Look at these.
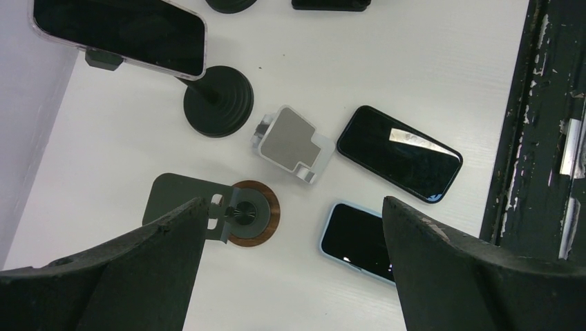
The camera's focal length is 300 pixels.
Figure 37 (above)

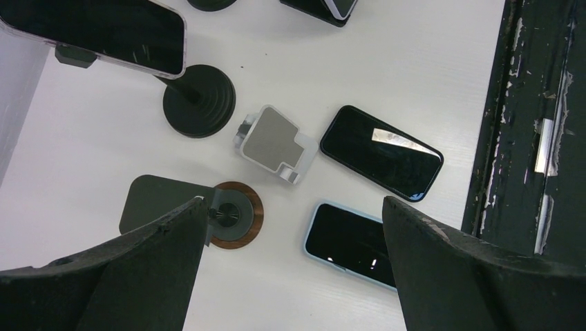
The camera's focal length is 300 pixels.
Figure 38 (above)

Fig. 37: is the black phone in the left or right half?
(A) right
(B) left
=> (A) right
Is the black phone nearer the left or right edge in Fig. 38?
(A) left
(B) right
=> (B) right
